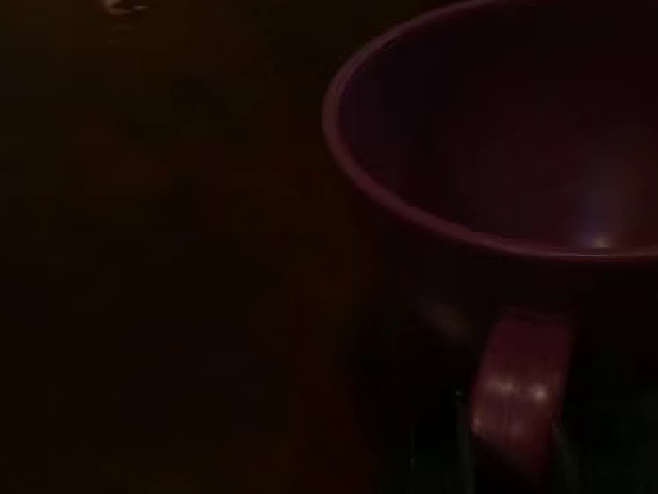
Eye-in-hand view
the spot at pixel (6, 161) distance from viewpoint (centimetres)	27.2
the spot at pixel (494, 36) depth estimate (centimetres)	19.6
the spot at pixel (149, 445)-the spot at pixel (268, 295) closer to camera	spot at pixel (149, 445)
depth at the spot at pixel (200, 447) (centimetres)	18.2
